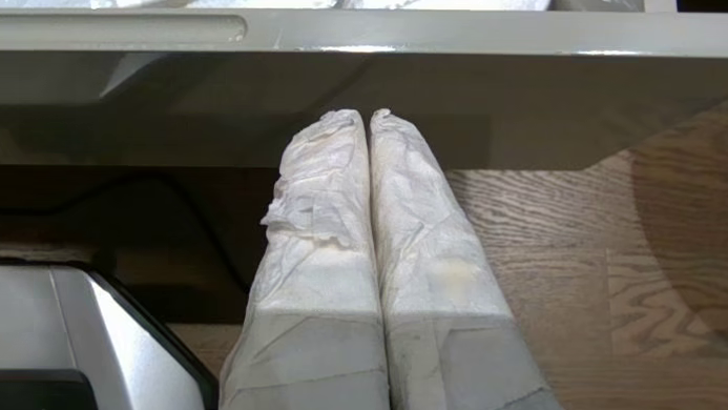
### what depth is the spot at (689, 352) at
Round it. Reply in plain English.
Approximately 33in.

### How far does the spot at (704, 242) lie from the point of view of this shot? Round it. Reply in plain English.
Estimated at 34in.

### What's the distance from my viewpoint to the spot at (150, 127)? Round it. Reply in plain English.
The spot at (150, 127) sits about 14in away.

### Give me the range from the camera to the spot at (291, 72). Round it. Reply in plain English.
Depth: 11in.

### I want to know how far the spot at (704, 242) is from the spot at (150, 127). Round it. Reply in plain English.
My estimate is 29in.

